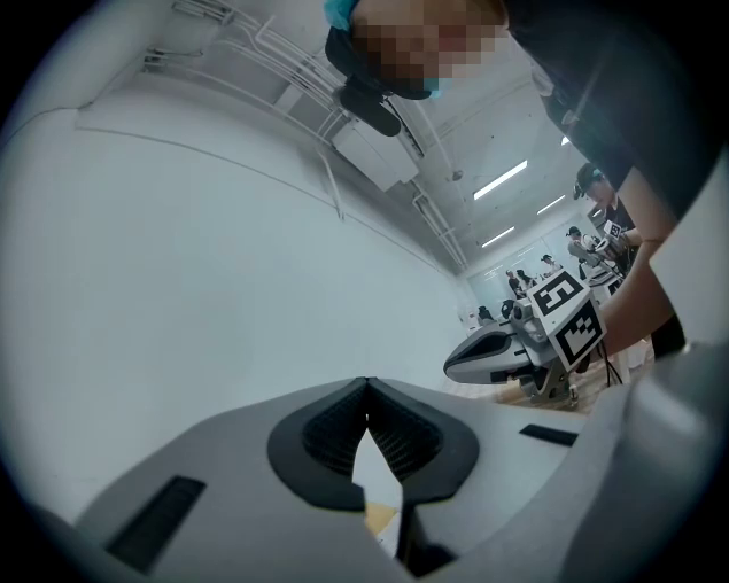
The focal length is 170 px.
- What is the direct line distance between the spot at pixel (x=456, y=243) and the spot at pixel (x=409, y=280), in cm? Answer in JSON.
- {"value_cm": 276.0}
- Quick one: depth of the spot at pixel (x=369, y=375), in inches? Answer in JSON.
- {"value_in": 26.5}
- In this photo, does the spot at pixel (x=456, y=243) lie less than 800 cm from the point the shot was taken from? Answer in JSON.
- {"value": true}
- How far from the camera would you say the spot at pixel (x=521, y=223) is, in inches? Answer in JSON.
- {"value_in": 186.2}
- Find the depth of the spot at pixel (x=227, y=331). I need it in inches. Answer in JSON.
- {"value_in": 15.2}
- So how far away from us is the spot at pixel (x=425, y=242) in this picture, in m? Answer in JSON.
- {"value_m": 3.401}
